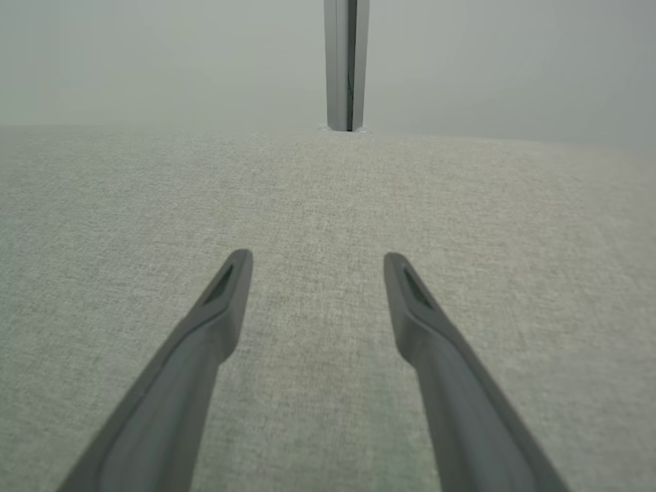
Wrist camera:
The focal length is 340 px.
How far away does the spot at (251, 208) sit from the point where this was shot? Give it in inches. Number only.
8
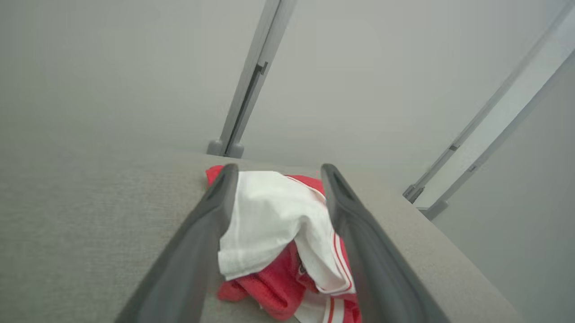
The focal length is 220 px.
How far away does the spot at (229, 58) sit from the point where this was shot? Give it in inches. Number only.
22
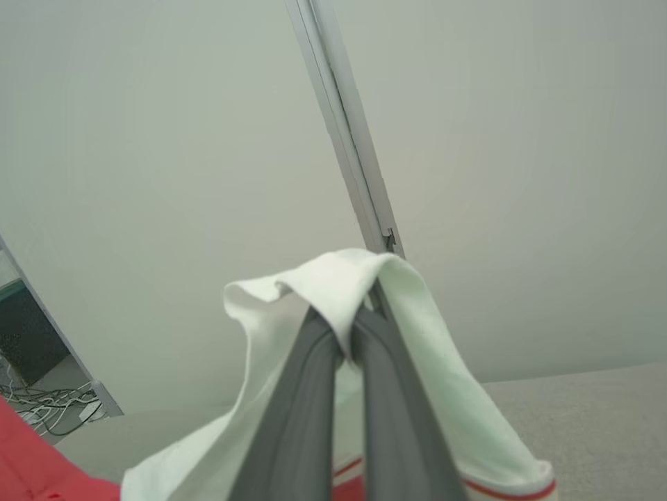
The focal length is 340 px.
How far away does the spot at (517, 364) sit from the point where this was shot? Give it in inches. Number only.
26
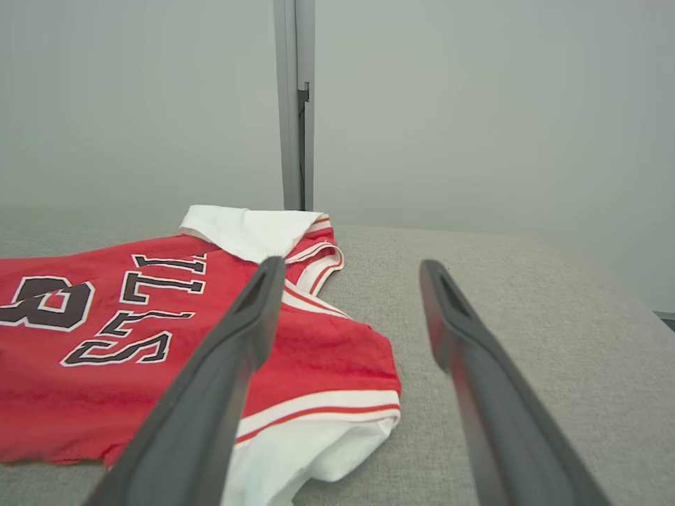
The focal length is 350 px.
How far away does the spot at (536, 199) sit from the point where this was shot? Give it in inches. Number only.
26
